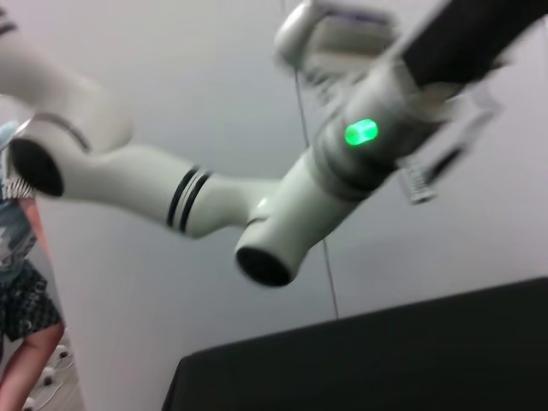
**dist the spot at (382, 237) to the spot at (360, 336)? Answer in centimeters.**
15.4 cm

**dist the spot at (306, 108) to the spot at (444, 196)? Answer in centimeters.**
24.6 cm

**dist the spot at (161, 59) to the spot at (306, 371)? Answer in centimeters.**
46.4 cm

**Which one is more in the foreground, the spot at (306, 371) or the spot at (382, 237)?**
the spot at (306, 371)

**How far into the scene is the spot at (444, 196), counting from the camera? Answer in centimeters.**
78.3 cm

